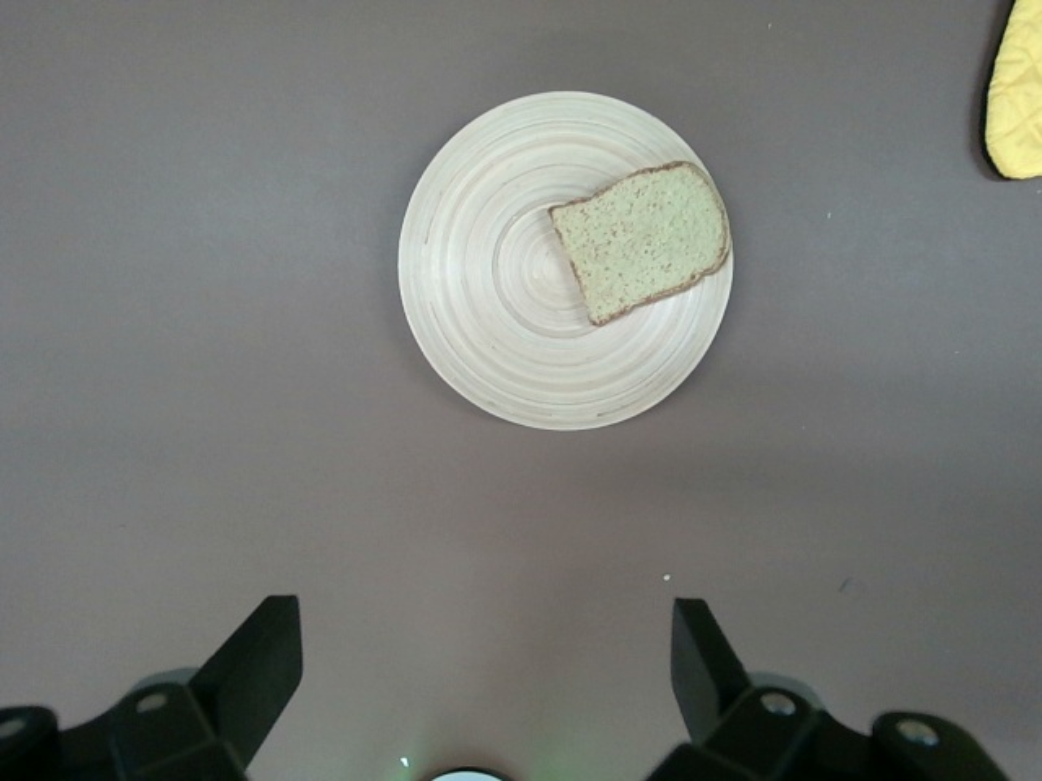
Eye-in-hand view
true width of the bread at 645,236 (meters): 0.141
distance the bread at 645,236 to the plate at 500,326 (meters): 0.158
